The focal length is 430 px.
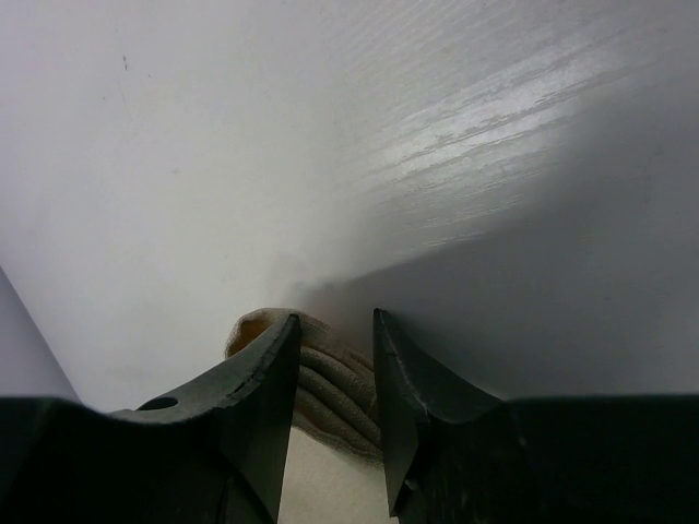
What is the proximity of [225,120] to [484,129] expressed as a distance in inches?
3.73

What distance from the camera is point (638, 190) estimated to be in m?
0.08

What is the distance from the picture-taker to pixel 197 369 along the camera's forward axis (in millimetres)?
270

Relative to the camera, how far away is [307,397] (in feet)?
0.44

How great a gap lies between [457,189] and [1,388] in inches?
30.70

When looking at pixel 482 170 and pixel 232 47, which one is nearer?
pixel 482 170

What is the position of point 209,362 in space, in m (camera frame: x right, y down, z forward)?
(-0.084, 0.058, 0.254)

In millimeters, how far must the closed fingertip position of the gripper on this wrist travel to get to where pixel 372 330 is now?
13

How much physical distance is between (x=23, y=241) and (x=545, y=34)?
48.9cm

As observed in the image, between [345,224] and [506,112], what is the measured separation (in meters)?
0.06

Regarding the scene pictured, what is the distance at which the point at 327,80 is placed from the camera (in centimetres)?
11.8

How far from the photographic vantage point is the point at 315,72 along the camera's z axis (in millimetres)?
120

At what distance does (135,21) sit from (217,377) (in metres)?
0.14

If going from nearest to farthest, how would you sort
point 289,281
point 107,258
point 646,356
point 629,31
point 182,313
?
point 629,31 < point 646,356 < point 289,281 < point 182,313 < point 107,258

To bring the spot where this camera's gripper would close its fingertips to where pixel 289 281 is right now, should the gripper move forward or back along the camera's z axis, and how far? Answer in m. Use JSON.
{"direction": "forward", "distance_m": 0.019}

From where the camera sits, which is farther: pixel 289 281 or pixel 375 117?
pixel 289 281

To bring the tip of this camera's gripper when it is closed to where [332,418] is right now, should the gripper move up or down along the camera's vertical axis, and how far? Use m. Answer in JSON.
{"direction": "down", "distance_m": 0.027}

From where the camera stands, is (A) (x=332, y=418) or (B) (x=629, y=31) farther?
(A) (x=332, y=418)

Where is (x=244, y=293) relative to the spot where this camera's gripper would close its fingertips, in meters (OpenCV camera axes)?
(-0.043, -0.007, 0.045)

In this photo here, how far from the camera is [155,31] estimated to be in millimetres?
156

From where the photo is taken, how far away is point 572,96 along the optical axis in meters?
0.08

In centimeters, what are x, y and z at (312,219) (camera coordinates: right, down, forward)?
(-1.3, -1.5, 14.6)

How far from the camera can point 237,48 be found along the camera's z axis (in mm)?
134

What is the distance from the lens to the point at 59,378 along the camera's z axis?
62.6 centimetres

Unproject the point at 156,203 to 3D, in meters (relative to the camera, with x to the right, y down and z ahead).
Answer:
(-0.096, -0.030, 0.211)

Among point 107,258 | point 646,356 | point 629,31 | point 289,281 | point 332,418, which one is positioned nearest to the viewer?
point 629,31

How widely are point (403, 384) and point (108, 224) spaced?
242mm
